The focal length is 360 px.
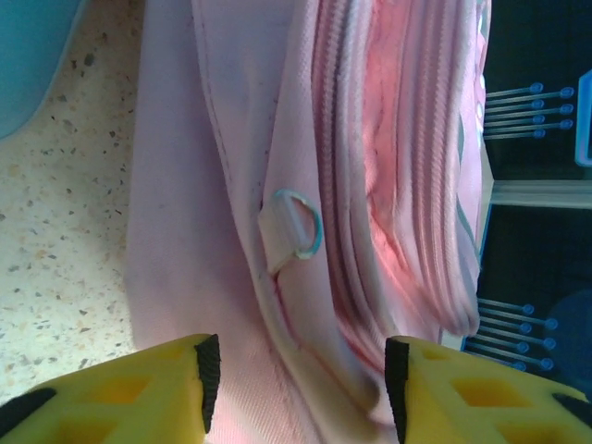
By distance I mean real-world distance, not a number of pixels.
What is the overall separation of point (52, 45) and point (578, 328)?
0.818 m

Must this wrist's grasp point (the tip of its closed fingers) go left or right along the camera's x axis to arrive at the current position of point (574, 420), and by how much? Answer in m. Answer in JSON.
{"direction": "right", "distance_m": 0.042}

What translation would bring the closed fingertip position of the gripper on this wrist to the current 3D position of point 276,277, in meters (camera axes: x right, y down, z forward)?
(-0.007, -0.019, 0.002)

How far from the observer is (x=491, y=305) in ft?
2.380

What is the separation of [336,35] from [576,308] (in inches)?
30.66

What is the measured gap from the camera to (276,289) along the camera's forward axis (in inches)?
3.75

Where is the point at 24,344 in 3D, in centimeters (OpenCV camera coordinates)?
(-10.1, 4.6, 13.3)

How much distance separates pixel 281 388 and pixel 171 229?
0.066m

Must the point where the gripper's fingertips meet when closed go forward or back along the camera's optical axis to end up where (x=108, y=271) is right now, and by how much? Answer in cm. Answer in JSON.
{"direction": "forward", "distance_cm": 6.2}

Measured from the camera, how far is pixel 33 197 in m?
0.132

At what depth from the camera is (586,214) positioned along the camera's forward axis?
709 millimetres

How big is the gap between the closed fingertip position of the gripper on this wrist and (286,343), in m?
0.005

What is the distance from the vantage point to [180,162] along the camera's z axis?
5.12 inches

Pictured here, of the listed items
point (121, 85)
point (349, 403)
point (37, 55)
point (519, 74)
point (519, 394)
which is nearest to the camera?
point (519, 394)

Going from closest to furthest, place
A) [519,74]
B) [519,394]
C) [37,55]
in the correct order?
[519,394], [37,55], [519,74]

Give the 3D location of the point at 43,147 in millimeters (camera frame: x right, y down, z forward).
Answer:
(-94, -28, 133)

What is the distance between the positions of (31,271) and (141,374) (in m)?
0.092

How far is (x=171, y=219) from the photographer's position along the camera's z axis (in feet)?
0.427

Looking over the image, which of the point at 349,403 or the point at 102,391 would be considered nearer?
the point at 102,391

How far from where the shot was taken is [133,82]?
15.7 cm

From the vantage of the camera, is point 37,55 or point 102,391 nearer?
point 102,391

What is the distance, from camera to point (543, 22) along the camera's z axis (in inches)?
18.79

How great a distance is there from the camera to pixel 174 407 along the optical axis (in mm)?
65

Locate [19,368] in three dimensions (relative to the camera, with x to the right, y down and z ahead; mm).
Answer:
(-102, 55, 132)

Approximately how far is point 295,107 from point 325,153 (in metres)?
0.014

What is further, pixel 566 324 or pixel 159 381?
pixel 566 324

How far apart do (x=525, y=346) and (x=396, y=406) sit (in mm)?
729
